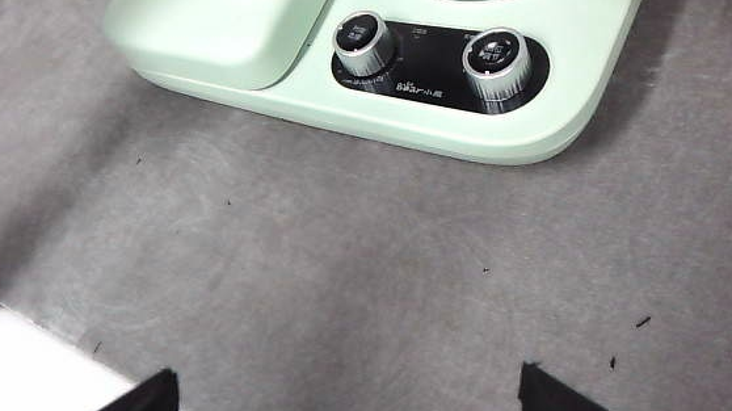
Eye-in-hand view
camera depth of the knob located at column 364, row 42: 0.348 meters
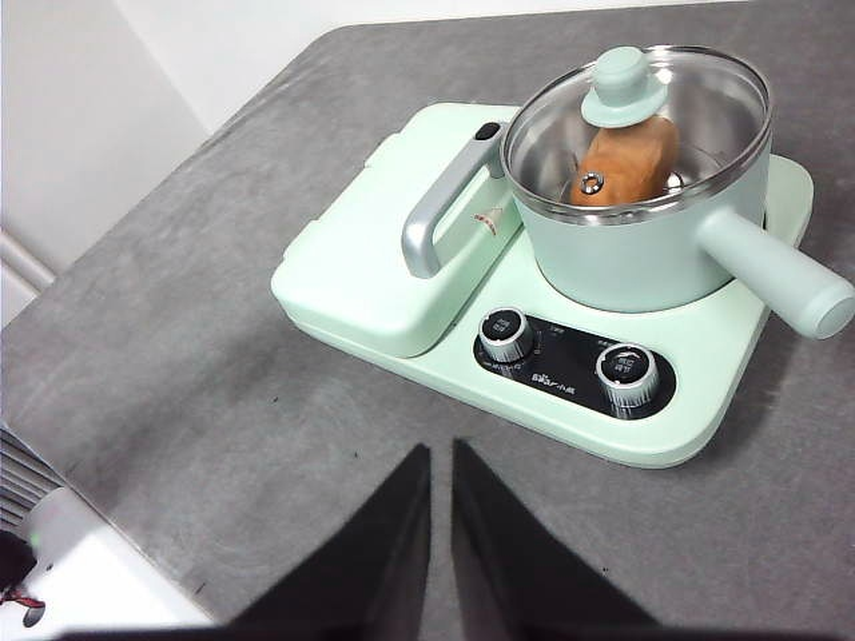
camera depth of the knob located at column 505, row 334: 0.390 meters
